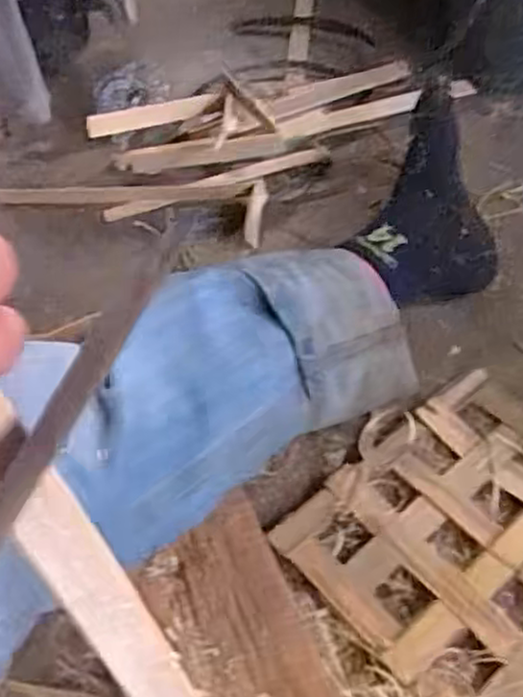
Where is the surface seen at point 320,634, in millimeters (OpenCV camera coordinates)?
(36, 178, 473)

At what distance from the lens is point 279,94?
86.7cm

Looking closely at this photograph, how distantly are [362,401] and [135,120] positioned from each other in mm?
431

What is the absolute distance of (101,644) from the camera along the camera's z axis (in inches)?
11.50

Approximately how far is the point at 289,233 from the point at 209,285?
0.790ft

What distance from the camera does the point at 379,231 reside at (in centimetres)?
60.5

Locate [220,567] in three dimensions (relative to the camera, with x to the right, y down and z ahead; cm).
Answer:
(-2.6, 13.6, 46.7)

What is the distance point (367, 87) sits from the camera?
0.838 meters

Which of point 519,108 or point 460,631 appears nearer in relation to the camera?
point 460,631

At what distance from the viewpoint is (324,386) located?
50.3 cm

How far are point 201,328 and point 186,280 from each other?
38 millimetres

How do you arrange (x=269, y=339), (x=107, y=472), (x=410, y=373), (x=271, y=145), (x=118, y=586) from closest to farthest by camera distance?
(x=118, y=586)
(x=107, y=472)
(x=269, y=339)
(x=410, y=373)
(x=271, y=145)

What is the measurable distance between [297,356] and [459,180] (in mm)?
250

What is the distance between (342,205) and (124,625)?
0.534m

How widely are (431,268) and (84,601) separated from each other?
42.2 centimetres

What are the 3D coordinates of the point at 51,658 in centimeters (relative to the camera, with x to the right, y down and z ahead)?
(-13.4, 19.7, 48.0)

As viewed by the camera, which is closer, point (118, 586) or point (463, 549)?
point (118, 586)

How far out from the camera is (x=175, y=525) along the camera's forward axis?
0.442m

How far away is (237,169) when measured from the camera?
2.516ft

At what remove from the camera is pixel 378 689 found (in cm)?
44.9

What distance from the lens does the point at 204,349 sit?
18.45 inches

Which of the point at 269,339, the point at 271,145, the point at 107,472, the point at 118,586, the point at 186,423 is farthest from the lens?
the point at 271,145

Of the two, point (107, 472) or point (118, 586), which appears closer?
point (118, 586)
